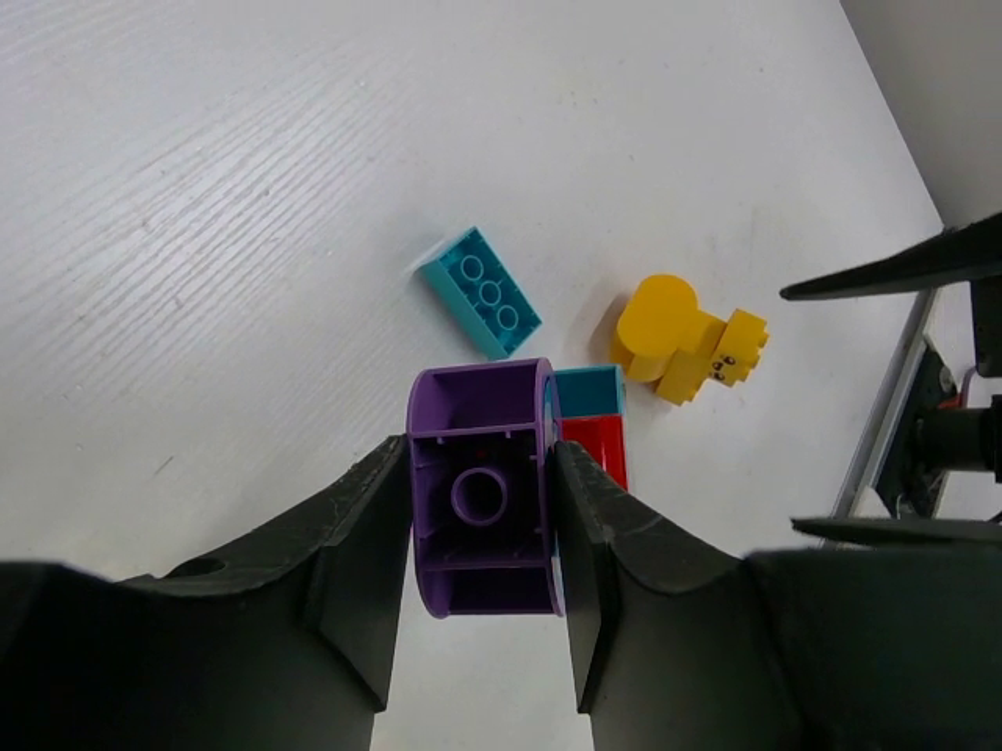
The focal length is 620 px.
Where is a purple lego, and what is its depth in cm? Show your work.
Position in the image: (461, 531)
Endpoints: (481, 364), (491, 613)
Size in the image = sqrt((491 - 481)**2 + (613 - 364)**2) = 249 px
Real size ~ 5.9 cm
Depth = focal length * real size / size in the image = 620 * 5.9 / 249 = 14.7 cm
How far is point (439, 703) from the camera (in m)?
0.310
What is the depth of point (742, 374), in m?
0.350
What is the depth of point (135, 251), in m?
0.246
